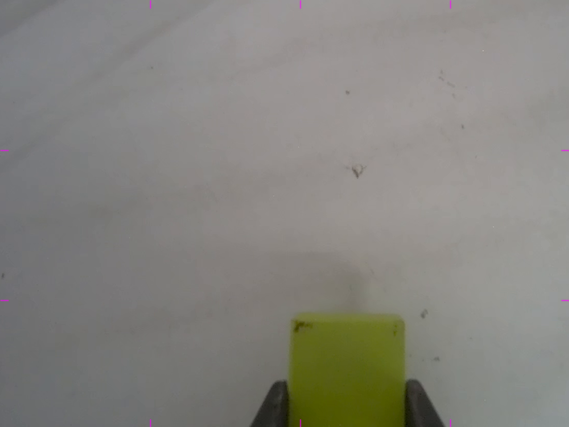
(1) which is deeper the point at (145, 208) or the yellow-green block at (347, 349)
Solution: the point at (145, 208)
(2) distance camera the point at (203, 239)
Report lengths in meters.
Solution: 0.13 meters
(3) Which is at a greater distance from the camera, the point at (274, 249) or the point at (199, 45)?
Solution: the point at (199, 45)
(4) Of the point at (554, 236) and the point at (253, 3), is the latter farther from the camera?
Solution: yes
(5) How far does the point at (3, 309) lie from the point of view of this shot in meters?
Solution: 0.14 meters
